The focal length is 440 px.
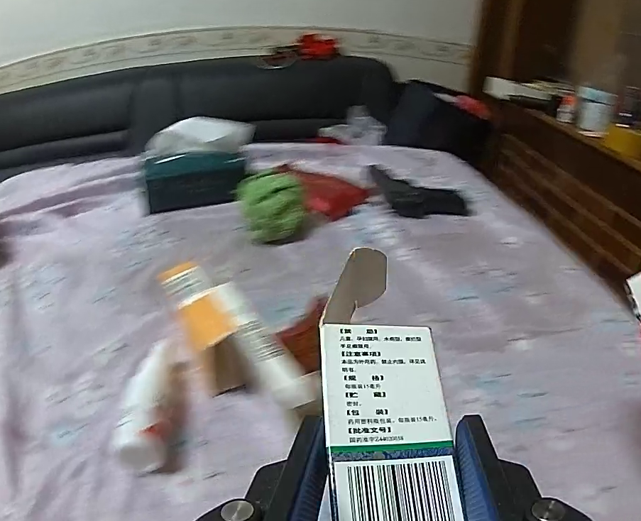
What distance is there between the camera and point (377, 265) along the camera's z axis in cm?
15.2

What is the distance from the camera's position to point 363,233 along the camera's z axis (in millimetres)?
495

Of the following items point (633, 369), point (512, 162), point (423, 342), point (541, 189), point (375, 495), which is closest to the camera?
point (375, 495)

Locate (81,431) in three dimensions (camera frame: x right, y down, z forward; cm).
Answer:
(-16.2, 10.4, 24.1)

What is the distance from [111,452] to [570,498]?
0.285 m

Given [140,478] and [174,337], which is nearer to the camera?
[140,478]

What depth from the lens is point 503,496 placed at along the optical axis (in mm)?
74

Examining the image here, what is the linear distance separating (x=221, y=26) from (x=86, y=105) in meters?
0.602

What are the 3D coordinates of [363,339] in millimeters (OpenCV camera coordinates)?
(12, 23, 127)

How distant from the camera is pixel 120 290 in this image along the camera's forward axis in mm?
383

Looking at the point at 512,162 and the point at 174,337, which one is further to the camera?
the point at 512,162

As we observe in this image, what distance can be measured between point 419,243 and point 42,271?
417 mm

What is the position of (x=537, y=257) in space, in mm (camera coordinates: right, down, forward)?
(251, -8, 467)

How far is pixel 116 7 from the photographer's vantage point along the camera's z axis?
4.718ft

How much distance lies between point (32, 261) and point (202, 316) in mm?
298

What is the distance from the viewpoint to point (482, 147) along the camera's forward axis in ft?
4.585

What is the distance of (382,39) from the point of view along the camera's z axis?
166.7cm

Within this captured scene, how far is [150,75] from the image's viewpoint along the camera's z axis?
1450 millimetres

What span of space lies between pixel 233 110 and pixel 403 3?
2.785ft

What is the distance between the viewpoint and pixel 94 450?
0.230m

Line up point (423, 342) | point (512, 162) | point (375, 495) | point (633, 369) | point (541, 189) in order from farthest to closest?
point (512, 162), point (541, 189), point (633, 369), point (423, 342), point (375, 495)

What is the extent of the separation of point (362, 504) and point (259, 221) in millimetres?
386

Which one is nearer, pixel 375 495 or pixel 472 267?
pixel 375 495
